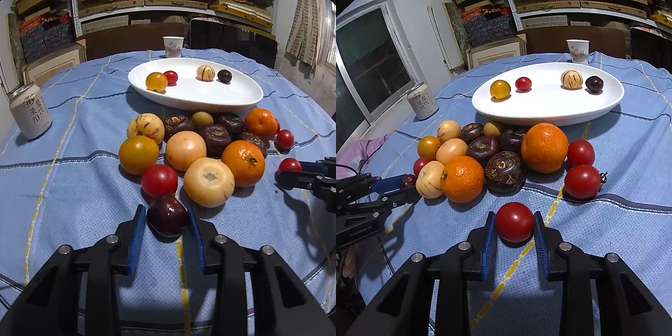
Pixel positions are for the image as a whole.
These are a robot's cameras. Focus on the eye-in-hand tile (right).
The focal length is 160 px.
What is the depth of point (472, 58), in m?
1.248
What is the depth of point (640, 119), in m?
0.173
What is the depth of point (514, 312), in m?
0.083
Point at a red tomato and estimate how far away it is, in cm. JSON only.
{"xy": [514, 221], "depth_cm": 10.8}
